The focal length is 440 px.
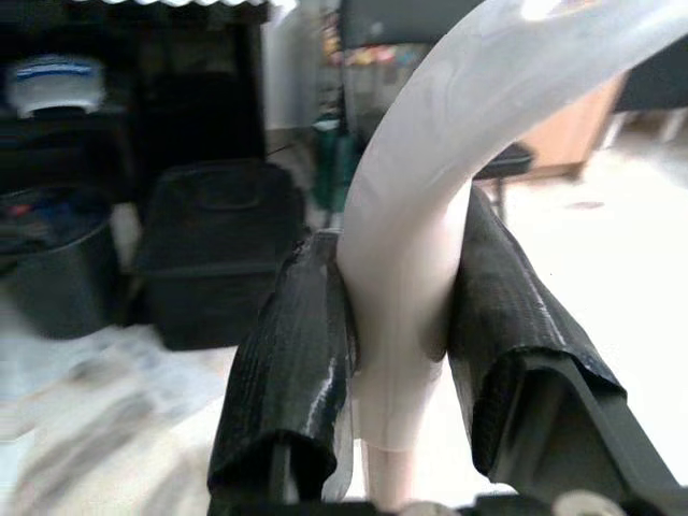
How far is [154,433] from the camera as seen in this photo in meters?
0.832

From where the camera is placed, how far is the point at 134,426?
840 millimetres

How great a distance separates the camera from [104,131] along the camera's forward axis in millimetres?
948

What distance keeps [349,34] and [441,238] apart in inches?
40.88

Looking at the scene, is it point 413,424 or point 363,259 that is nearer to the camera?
point 363,259

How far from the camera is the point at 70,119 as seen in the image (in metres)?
0.887

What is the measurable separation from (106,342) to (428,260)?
108.2 centimetres

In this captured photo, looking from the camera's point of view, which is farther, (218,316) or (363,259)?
(218,316)

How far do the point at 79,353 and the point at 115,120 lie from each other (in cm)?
51.0

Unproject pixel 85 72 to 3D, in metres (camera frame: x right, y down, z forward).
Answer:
(-0.563, -0.386, 0.943)

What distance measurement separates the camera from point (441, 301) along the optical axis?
71 mm

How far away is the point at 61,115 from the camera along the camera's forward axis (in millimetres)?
874

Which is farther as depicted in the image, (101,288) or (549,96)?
(101,288)

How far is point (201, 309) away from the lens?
2.947 ft

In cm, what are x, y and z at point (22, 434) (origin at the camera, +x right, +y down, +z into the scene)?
(-60.7, 34.5, 82.0)

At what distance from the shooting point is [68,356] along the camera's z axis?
94.3 cm

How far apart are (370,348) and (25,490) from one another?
96.6 centimetres

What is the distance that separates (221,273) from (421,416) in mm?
794

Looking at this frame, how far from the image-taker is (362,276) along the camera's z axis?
0.069 m

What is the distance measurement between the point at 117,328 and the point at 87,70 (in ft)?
1.891

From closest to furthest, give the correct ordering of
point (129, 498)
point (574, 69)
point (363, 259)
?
point (363, 259) → point (574, 69) → point (129, 498)

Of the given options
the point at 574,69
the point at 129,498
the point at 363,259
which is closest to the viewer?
the point at 363,259

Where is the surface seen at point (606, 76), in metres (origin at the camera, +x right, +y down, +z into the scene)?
(0.059, -0.039, 0.099)
